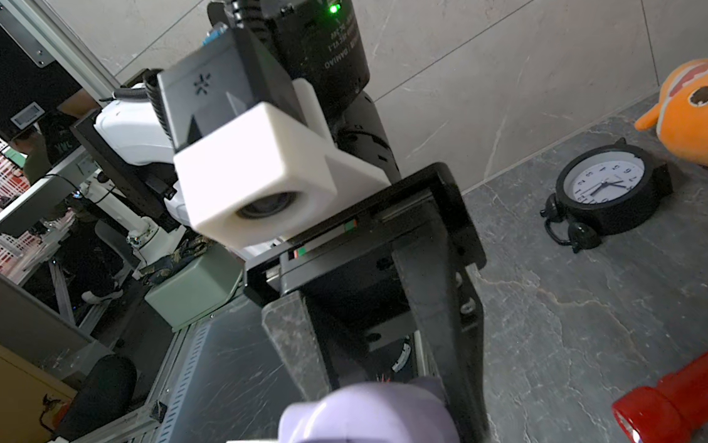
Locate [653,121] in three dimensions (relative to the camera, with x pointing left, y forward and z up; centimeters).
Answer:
(-36.5, 49.3, 11.4)

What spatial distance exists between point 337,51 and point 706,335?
38.2 cm

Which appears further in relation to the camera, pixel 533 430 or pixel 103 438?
pixel 103 438

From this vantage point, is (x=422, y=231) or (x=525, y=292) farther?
(x=525, y=292)

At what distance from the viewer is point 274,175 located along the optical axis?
105 mm

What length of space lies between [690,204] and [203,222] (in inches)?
20.00

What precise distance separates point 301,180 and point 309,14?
106mm

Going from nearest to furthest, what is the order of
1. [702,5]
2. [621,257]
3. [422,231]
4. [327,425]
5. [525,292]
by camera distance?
[327,425]
[422,231]
[621,257]
[525,292]
[702,5]

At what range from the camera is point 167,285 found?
0.898 m

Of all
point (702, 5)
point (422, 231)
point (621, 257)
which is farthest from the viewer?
point (702, 5)

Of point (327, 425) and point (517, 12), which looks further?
point (517, 12)

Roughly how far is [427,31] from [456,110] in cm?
12.7

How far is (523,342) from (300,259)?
0.350 metres

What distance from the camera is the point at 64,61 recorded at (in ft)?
2.056

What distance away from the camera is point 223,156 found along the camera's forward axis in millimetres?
110

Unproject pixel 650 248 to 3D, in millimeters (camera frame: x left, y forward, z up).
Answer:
(-312, 424, -27)

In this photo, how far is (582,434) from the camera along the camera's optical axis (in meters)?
0.354

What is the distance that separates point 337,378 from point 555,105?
2.147 ft

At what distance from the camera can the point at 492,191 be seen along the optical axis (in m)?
0.640

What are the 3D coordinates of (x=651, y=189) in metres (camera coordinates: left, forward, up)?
(-0.323, 0.438, 0.032)

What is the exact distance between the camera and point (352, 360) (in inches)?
7.33

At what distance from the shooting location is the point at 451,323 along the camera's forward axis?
14.3 centimetres

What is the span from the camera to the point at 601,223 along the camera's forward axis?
46.0 centimetres
